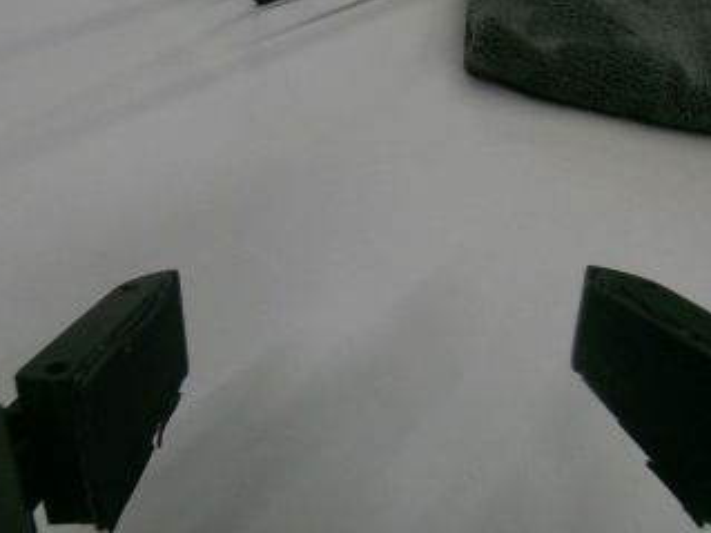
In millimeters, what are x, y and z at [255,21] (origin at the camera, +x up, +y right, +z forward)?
(117, -48, 227)

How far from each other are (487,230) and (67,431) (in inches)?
5.59

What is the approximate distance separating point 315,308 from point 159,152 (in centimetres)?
8.5

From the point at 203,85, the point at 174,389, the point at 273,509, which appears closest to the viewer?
the point at 174,389

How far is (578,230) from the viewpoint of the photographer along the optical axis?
0.176 m

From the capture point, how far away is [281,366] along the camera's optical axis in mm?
133

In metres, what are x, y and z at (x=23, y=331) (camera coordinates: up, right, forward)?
(-0.018, -0.092, 0.129)

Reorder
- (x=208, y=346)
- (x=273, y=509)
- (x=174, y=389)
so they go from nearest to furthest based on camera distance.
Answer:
(x=174, y=389) → (x=273, y=509) → (x=208, y=346)

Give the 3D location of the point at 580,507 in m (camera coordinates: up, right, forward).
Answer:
(-0.060, 0.056, 0.123)

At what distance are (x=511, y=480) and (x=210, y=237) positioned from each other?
11.1 cm

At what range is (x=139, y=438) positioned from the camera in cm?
7.5

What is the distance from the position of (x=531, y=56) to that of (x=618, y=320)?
16.5 cm

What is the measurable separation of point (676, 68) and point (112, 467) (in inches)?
9.76

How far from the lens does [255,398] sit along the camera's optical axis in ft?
0.418

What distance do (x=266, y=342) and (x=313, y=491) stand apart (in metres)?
0.042

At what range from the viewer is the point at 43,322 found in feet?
0.430

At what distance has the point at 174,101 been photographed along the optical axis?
0.189m

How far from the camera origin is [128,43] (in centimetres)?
20.6

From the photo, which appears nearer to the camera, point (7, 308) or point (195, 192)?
point (7, 308)

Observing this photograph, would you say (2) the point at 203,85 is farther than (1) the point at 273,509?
Yes

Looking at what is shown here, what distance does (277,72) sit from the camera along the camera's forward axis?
20.7 centimetres

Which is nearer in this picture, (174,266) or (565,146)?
(174,266)

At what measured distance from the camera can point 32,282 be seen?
0.137 meters
